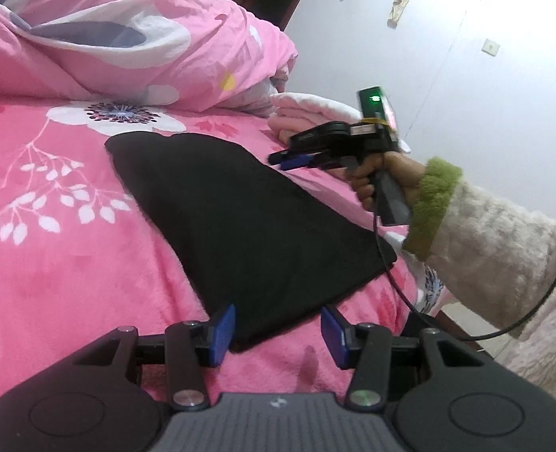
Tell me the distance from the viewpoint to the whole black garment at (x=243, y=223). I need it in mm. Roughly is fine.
231 mm
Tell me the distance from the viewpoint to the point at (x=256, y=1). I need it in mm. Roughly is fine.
2223 mm
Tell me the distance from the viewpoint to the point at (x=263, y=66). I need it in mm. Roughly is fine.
785 mm
